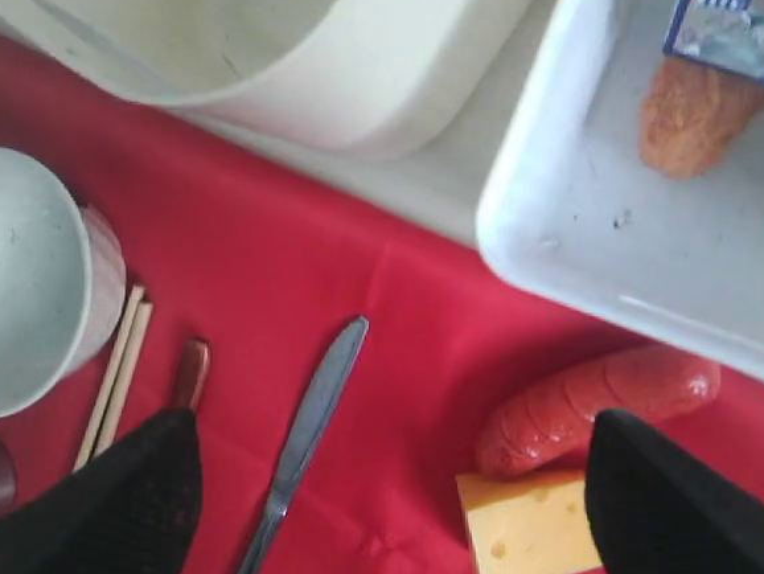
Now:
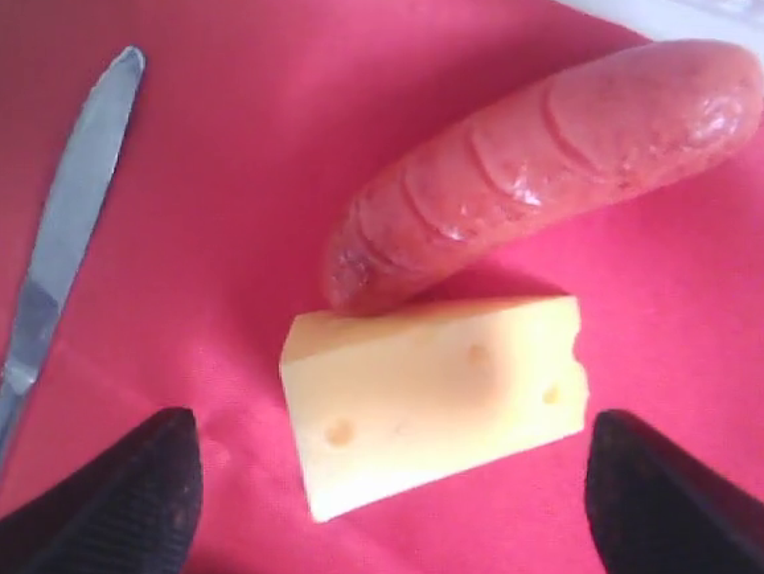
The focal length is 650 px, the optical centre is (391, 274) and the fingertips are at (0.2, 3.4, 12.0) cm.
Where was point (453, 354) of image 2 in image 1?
[559, 508]
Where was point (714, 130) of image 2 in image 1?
[693, 395]
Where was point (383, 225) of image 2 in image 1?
[516, 430]
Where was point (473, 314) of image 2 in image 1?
[568, 483]
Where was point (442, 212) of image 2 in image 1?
[549, 426]
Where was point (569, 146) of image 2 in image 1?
[618, 397]
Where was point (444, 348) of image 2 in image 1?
[554, 504]
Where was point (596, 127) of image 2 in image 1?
[632, 389]
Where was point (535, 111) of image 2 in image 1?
[599, 378]
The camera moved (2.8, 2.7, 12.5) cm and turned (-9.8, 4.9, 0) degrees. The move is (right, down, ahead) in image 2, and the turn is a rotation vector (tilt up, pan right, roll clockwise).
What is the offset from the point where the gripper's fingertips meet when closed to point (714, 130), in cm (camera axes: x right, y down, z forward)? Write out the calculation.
Match in image 1: (693, 395)
Lens distortion: small
Corrected for the turn = (693, 395) rotated by (9.8, -4.9, 0) degrees = (623, 280)
Disparity in y = 280 - 130 = 150 px
Pixels from centre = 280 - 274 = 6 px
Depth = (focal length × move down - pixels from centre × move ahead) / disparity = (650 × 2.7 - 6 × 12.5) / 150 = (1755 - 75) / 150 = 1680 / 150 = 11.2 cm
Right of the camera = (x - centre x) × depth / focal length = (714 - 391) × 11.2 / 650 = 5.6 cm
Down from the camera = (y - centre y) × depth / focal length = (130 - 274) × 11.2 / 650 = -2.5 cm
Offset = (right, down, depth) - fingertips = (5.6, -2.5, 11.2) - (0.2, 3.4, 12.0) = (5.4, -5.9, -0.8) cm
Would closing now pinch that exact spot? no
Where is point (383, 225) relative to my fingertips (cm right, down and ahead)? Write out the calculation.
Match in image 1: (516, 430)
Lens distortion: small
Corrected for the turn = (516, 430) rotated by (9.8, -4.9, 0) degrees = (457, 315)
Disparity in y = 315 - 225 = 90 px
Pixels from centre = 315 - 274 = 41 px
Depth = (focal length × move down - pixels from centre × move ahead) / disparity = (650 × 2.7 - 41 × 12.5) / 90 = (1755 - 512.5) / 90 = 1242.5 / 90 = 13.8 cm
Right of the camera = (x - centre x) × depth / focal length = (383 - 391) × 13.8 / 650 = -0.2 cm
Down from the camera = (y - centre y) × depth / focal length = (225 - 274) × 13.8 / 650 = -1.0 cm
Offset = (right, down, depth) - fingertips = (-0.2, -1.0, 13.8) - (0.2, 3.4, 12.0) = (-0.4, -4.4, 1.8) cm
Would closing now pinch that exact spot? no
